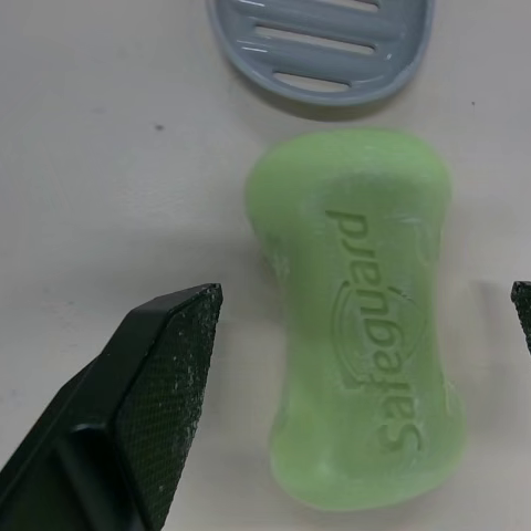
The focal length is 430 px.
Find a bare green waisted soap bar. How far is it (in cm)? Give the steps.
Location: (358, 333)
Opposite edges: (341, 131), (377, 507)
Size in pixels = √((377 - 341)² + (507 - 131)²) = 378 px
Physical size ≈ 8.0 cm
Depth = focal length · physical size / size in pixels = 430 · 8.0 / 378 = 9.1 cm
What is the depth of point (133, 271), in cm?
10.2
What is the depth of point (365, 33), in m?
0.107
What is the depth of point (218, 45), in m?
0.105
